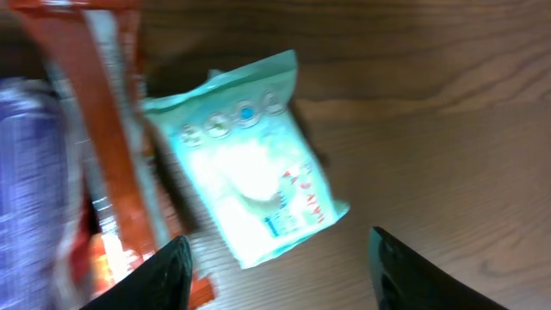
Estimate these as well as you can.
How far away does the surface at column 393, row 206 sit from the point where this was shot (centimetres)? Approximately 23.7 cm.
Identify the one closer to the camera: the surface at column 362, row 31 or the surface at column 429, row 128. Looks like the surface at column 362, row 31.
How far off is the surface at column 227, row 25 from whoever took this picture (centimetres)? That's 15.9 cm.
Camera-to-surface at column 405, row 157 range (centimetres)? 23.0 cm.
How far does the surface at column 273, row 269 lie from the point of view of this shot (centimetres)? 20.9 cm or so.
